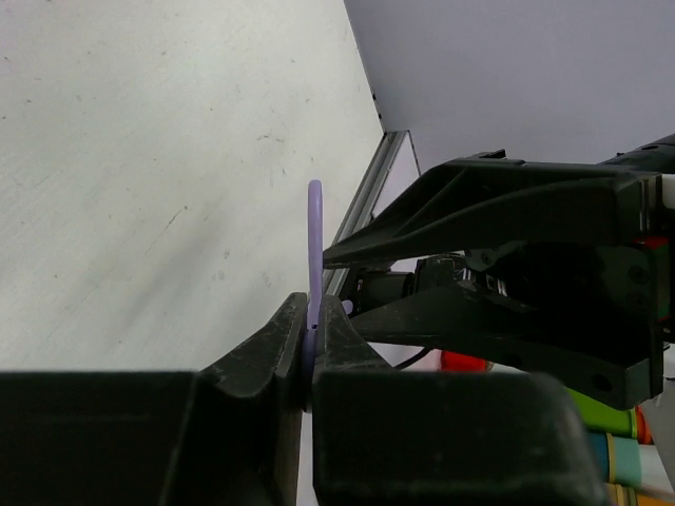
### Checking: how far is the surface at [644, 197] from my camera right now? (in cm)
About 12.9cm.

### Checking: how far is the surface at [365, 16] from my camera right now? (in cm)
About 52.3cm.

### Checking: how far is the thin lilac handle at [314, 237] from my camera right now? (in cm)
About 16.7cm.

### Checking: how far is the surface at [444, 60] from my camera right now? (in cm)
About 53.8cm.

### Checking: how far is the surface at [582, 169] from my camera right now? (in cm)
About 13.5cm.

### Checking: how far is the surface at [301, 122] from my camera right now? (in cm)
About 38.2cm.

